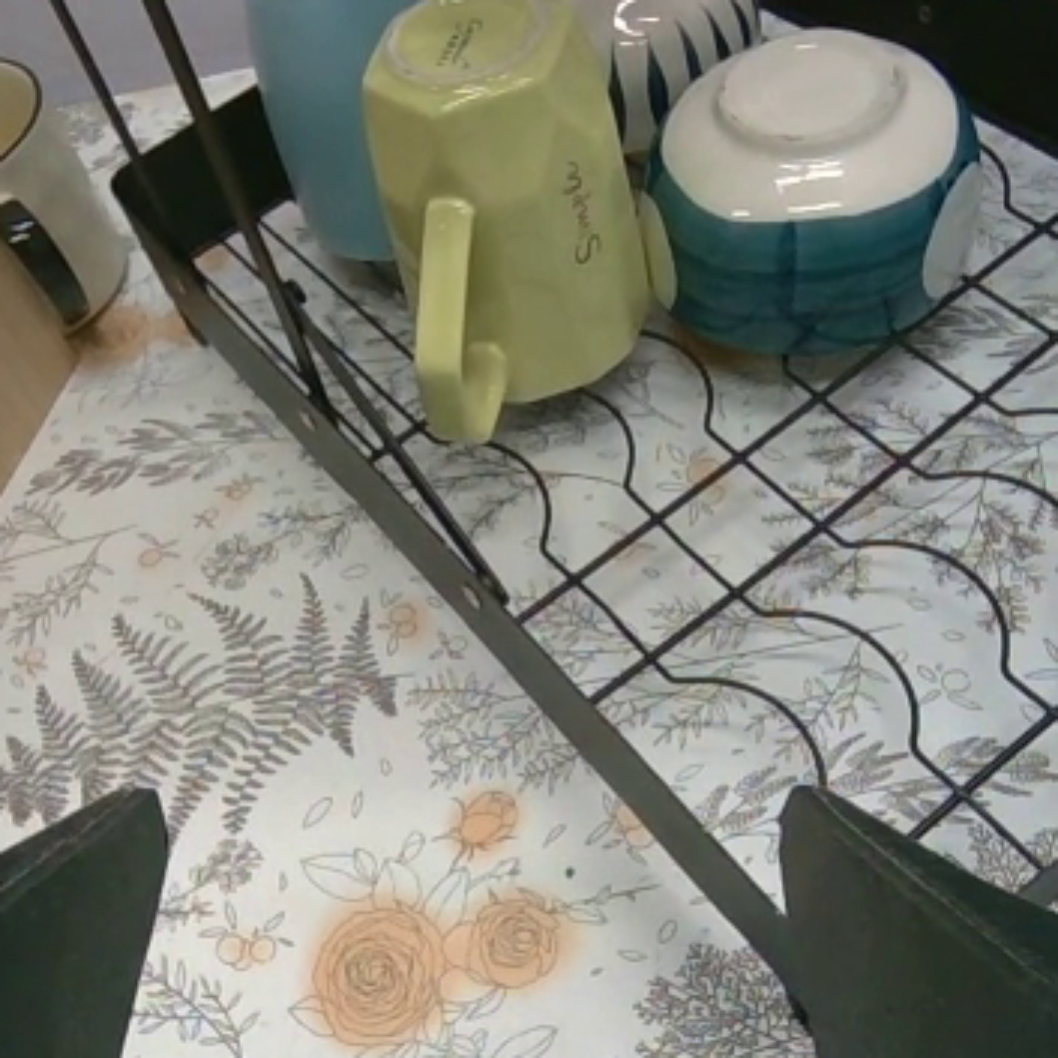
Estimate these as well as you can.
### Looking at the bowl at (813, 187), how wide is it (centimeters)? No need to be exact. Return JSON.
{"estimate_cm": 11}

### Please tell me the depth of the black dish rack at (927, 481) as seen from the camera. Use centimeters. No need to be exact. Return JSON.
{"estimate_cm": 39}

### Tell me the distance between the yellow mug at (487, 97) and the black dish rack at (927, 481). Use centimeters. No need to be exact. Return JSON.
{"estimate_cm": 19}

